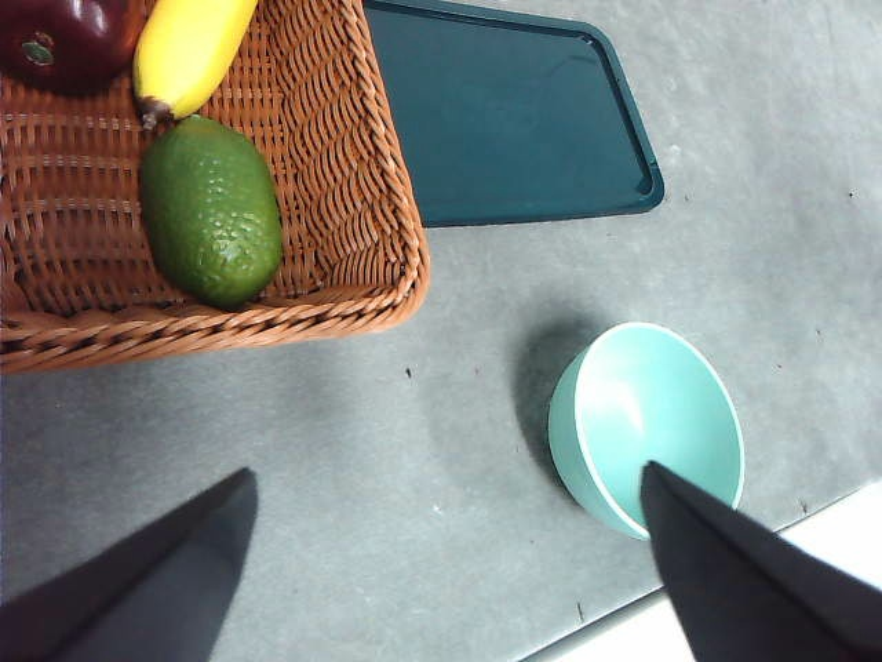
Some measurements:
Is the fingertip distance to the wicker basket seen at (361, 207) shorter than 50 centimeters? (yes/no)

Yes

